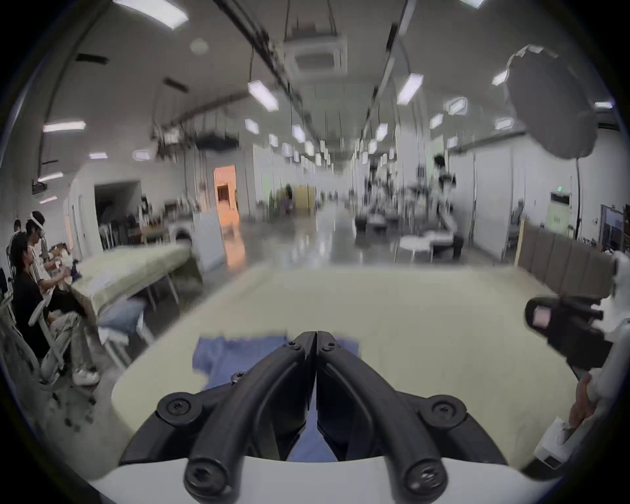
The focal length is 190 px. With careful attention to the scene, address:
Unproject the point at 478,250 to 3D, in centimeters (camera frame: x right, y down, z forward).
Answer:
(287.7, -3.9, 246.0)

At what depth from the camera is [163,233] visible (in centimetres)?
216.7

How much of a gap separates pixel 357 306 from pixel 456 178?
13.920ft

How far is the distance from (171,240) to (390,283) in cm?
282.2

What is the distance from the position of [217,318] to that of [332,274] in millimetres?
627

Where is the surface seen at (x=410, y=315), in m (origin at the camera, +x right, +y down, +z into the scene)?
(0.356, 0.234, 0.613)

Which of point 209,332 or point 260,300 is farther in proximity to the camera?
point 260,300

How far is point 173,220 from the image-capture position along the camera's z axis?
2.112 meters

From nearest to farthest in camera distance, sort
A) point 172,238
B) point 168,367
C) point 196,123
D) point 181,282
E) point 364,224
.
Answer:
point 168,367, point 181,282, point 172,238, point 364,224, point 196,123

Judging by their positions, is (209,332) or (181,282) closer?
(209,332)

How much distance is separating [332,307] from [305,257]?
214.3 cm

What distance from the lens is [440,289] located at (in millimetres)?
757

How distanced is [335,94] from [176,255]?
770.9cm

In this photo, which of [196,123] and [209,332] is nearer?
[209,332]

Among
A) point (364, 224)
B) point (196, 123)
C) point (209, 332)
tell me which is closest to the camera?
point (209, 332)

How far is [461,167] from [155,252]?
5137 mm

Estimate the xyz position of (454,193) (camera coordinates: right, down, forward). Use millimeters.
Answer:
(3135, -1347, 3284)

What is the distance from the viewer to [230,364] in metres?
0.434

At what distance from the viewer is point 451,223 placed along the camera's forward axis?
7.521 ft

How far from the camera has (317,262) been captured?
102.95 inches

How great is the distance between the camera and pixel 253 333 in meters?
0.581

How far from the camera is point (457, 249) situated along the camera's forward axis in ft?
7.318

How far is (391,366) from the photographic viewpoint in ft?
1.361
